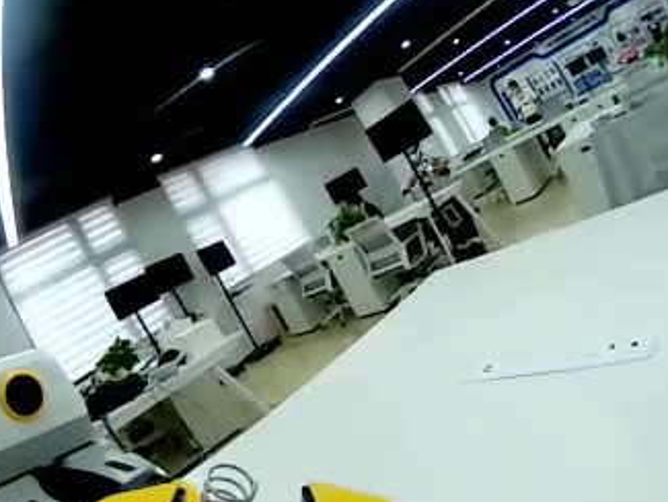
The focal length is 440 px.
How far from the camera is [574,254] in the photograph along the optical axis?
0.820 metres

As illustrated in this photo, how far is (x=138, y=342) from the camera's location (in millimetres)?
4345

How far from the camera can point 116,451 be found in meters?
0.195

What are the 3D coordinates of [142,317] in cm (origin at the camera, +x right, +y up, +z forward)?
(-213.2, -74.4, 447.5)

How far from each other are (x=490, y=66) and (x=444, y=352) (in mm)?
6906

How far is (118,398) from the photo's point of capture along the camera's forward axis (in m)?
1.988

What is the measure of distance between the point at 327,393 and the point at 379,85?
19.084 feet

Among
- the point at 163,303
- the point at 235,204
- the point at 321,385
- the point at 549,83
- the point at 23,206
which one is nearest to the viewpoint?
the point at 321,385

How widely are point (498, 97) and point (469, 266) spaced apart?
642.3 cm

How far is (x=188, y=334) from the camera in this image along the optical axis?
2355 millimetres

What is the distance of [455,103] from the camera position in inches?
250.23

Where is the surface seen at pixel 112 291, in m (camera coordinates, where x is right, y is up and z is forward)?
(-2.330, -0.407, 4.126)

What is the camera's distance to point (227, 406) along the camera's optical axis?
2978mm

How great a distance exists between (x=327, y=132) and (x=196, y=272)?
10.159 feet

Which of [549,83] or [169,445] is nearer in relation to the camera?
[169,445]

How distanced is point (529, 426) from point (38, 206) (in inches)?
191.21

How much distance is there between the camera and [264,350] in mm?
5096

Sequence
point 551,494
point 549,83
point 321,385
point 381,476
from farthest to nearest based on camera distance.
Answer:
point 549,83, point 321,385, point 381,476, point 551,494

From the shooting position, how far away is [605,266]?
67.8 centimetres

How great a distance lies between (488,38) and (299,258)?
4.632m

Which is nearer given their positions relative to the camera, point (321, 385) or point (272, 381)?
point (321, 385)

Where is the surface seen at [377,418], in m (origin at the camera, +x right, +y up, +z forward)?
(0.075, -0.258, 0.641)

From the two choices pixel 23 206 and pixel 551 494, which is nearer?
pixel 551 494
